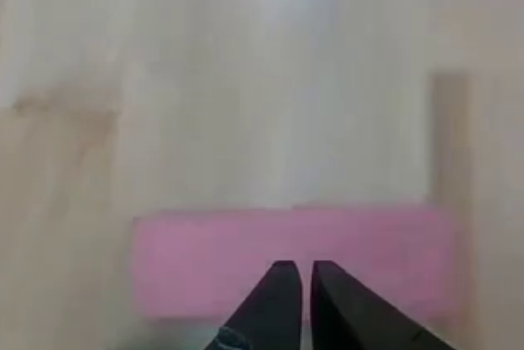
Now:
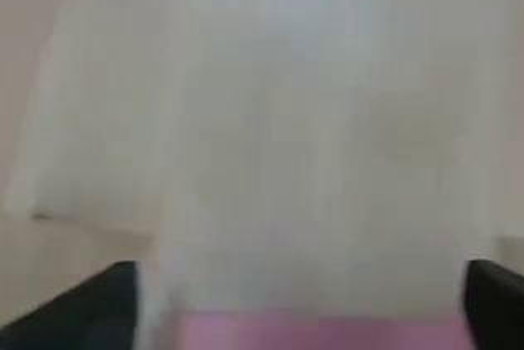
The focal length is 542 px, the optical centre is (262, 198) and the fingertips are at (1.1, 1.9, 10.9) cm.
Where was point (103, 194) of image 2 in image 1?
[73, 82]
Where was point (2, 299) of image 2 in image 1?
out of view
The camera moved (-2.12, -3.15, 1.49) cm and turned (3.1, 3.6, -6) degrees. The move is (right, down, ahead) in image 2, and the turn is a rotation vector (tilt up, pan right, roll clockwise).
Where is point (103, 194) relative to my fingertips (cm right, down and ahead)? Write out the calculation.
Match in image 1: (73, 82)
Lens distortion: small
Corrected for the turn = (73, 82) rotated by (-3.1, -3.6, 6) degrees = (48, 89)
Parallax in y = 89 - 194 = -105 px
Pixels from centre = 89 - 198 = -109 px
Depth = (focal length * move down - pixels from centre * move ahead) / parallax = (542 * (-3.15) - (-109) * 1.49) / (-105) = (-1707.3 - (-162.41)) / (-105) = -1544.89 / (-105) = 14.7 cm
Right of the camera = (x - centre x) * depth / focal length = (103 - 262) * 14.7 / 542 = -4.3 cm
Down from the camera = (y - centre y) * depth / focal length = (194 - 198) * 14.7 / 542 = -0.1 cm
From the fingertips = (right, down, depth) - fingertips = (-4.3, -0.1, 14.7) - (1.1, 1.9, 10.9) = (-5.4, -2.0, 3.8) cm
Between the fingers? no
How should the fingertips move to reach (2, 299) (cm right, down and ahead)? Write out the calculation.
Match in image 1: out of view, so can't triangulate
Depth by eye ≈ 13.9 cm
Right of the camera = (x - centre x) * depth / focal length = (2 - 262) * 13.9 / 542 = -6.7 cm
Down from the camera = (y - centre y) * depth / focal length = (299 - 198) * 13.9 / 542 = 2.6 cm
From the fingertips = (right, down, depth) - fingertips = (-6.7, 2.6, 13.9) - (1.1, 1.9, 10.9) = (-7.8, 0.7, 3.0) cm
Between the fingers? no
